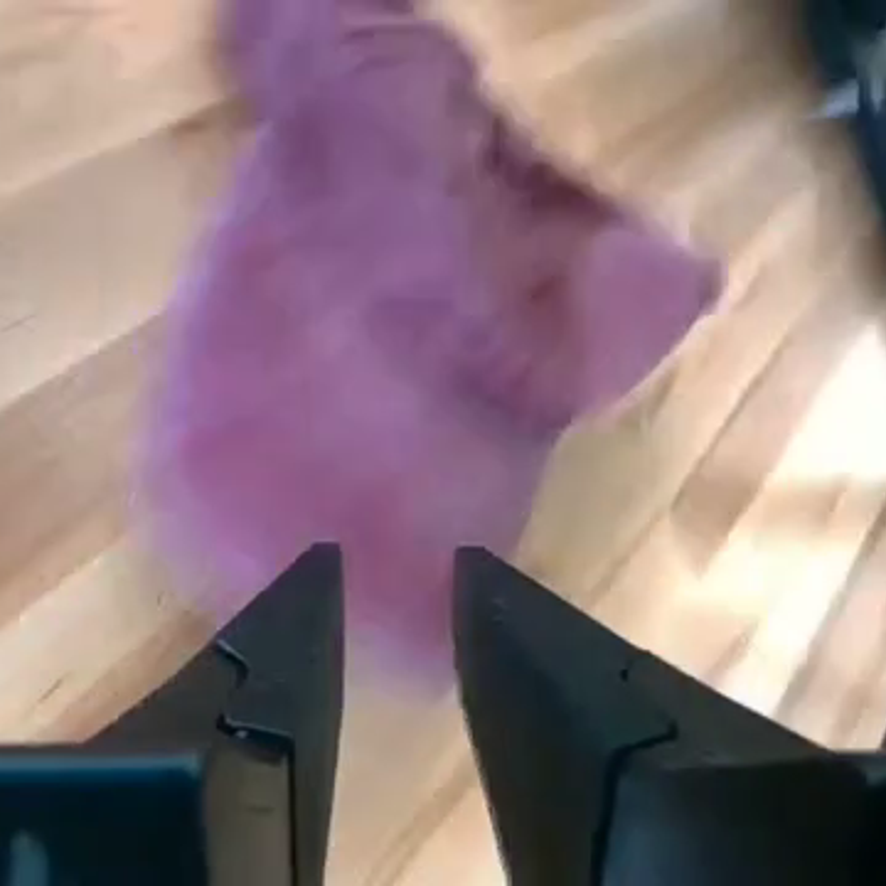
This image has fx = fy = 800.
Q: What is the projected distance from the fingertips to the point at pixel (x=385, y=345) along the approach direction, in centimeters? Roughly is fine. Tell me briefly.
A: 15 centimeters forward.
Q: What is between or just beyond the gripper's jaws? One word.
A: Cloth
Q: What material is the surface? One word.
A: Wood
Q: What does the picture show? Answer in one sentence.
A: A blurry, crumpled purple-pink cloth lies on a light wooden surface in front of a dark two-jawed gripper.
